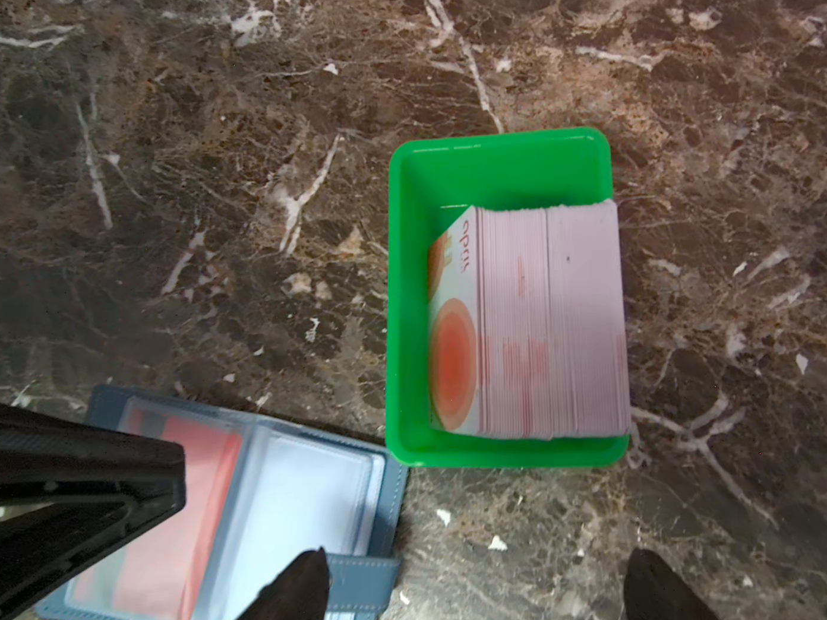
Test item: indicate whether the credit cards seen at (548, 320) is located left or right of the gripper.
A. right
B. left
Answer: A
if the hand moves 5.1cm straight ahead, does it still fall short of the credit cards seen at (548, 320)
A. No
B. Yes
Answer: B
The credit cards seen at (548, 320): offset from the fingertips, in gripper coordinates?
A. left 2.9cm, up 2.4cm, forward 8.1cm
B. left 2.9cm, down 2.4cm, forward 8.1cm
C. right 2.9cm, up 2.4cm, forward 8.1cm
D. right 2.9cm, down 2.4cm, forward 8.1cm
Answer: C
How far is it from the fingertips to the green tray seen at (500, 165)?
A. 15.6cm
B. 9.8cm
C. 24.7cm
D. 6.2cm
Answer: A
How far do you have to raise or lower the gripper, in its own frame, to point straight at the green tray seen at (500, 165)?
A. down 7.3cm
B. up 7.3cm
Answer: B
